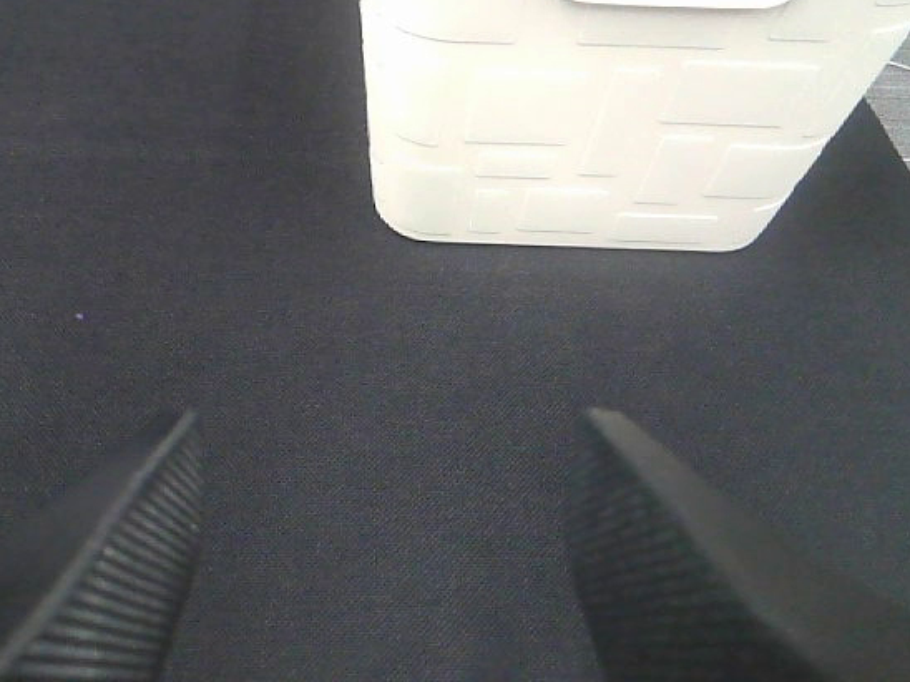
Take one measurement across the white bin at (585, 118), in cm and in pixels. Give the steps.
True span: about 21.0 cm
Edge pixels: (364, 68), (882, 68)
Span in the image = 882 - 364 = 518 px
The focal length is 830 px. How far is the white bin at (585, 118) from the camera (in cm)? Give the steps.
Distance = focal length * true span / span in the image = 830 * 21.0 / 518 = 33.6 cm
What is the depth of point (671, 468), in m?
0.102
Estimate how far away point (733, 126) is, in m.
0.363
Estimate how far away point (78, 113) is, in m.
0.503
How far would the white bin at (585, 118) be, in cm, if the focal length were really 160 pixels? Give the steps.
Distance = focal length * true span / span in the image = 160 * 21.0 / 518 = 6.5 cm
